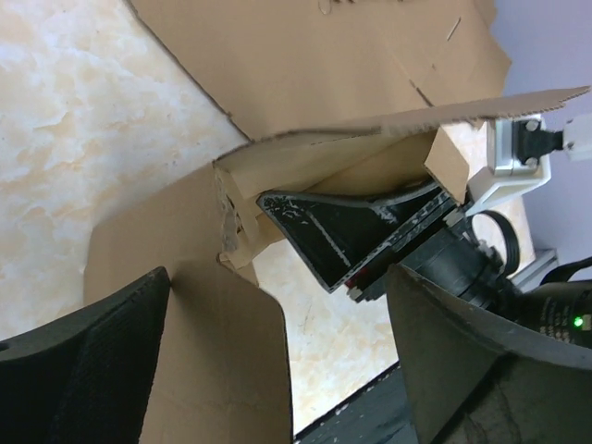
I want the depth gap: how far behind the spot at pixel (539, 370) is the spot at pixel (314, 39) in m? Tell me briefly.
By about 0.360 m.
The spot at pixel (584, 426) or the spot at pixel (184, 227), farther from camera? Tell me briefly.
the spot at pixel (184, 227)
i need the depth for the spot at pixel (259, 172)
I need it in m. Tell me briefly.
Somewhere near 0.233 m.
Order the spot at pixel (461, 363) and the spot at pixel (215, 59) by distance to the camera: which is closest? Tell me briefly.
The nearer one is the spot at pixel (461, 363).
